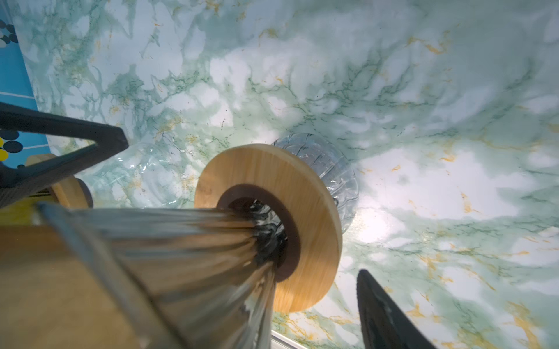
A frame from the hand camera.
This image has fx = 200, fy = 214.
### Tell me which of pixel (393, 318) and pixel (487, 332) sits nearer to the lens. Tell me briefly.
It's pixel (393, 318).

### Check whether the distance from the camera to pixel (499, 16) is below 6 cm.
nope

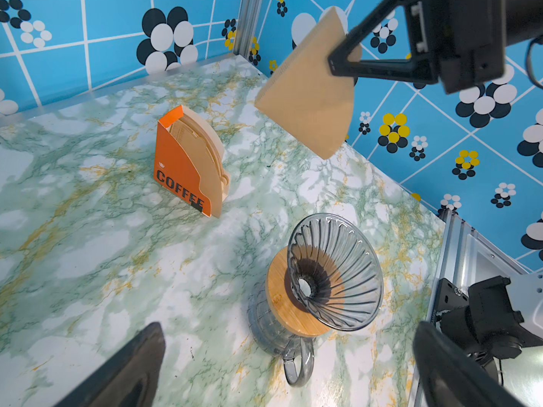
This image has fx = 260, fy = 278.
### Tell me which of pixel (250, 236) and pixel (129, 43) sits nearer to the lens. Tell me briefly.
It's pixel (250, 236).

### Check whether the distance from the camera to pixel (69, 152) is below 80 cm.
yep

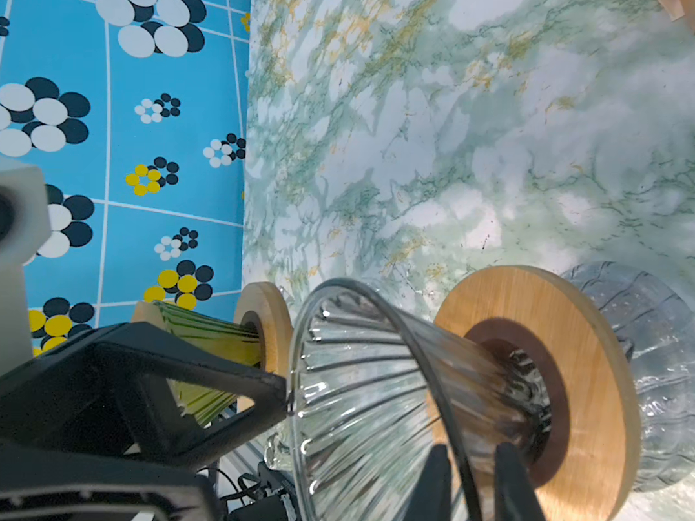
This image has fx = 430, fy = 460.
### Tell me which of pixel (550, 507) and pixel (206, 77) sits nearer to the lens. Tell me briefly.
It's pixel (550, 507).

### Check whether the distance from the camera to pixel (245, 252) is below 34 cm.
nope

